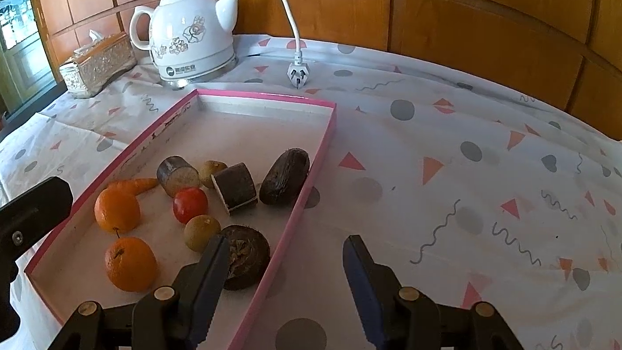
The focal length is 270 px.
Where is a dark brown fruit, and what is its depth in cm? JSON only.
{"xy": [282, 183], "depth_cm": 19.3}
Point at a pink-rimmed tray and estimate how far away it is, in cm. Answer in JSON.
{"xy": [233, 127], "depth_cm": 30.5}
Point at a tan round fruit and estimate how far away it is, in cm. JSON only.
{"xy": [202, 227], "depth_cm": 17.9}
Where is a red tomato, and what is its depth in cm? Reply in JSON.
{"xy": [189, 201], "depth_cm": 19.6}
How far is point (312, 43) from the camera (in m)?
0.435
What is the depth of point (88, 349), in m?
0.044
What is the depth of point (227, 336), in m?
0.141
